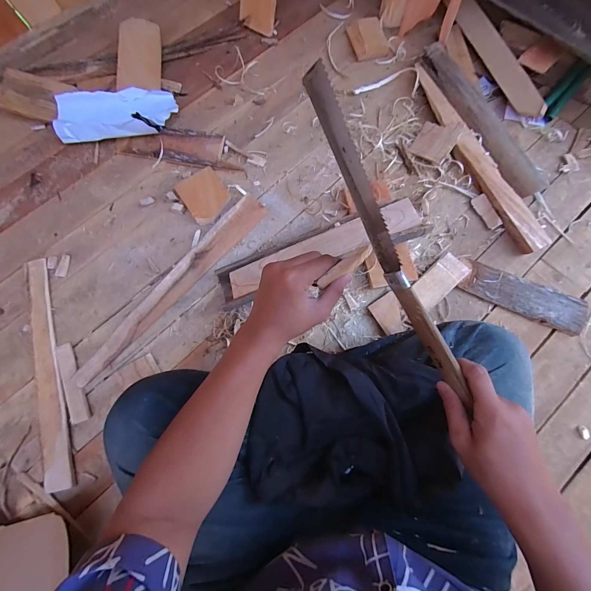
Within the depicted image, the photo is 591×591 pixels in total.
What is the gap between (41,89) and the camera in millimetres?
698

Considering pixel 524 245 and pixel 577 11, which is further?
pixel 577 11

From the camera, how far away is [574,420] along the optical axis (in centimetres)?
57.1

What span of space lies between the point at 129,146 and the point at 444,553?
919mm

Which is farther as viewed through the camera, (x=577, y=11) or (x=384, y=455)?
(x=577, y=11)

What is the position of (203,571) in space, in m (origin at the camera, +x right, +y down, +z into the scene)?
(-0.103, 0.308, 0.342)

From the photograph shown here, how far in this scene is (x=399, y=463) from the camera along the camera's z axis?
0.383 metres

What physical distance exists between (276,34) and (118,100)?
43.7cm

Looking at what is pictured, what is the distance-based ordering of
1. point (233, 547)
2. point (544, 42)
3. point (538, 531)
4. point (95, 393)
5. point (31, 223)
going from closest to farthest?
point (538, 531) < point (233, 547) < point (95, 393) < point (31, 223) < point (544, 42)

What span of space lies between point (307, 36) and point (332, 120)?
0.756m

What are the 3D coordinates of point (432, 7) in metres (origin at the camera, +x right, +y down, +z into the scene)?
(0.330, -0.693, 0.737)

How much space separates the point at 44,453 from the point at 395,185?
0.883 meters

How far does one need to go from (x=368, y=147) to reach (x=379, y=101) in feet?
0.441

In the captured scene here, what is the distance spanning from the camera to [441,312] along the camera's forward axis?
62.7 cm

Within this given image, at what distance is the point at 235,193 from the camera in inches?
26.99

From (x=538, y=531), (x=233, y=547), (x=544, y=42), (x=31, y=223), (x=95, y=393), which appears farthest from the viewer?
(x=544, y=42)

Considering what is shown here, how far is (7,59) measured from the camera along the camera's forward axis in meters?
0.712

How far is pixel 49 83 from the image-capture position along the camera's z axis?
0.701 meters

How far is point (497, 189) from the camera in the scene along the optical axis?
66.0 centimetres

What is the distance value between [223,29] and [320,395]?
91.8 cm

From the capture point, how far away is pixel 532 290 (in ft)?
2.036

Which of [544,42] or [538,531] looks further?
[544,42]

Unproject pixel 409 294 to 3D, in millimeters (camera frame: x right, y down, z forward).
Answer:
(111, -1, 297)
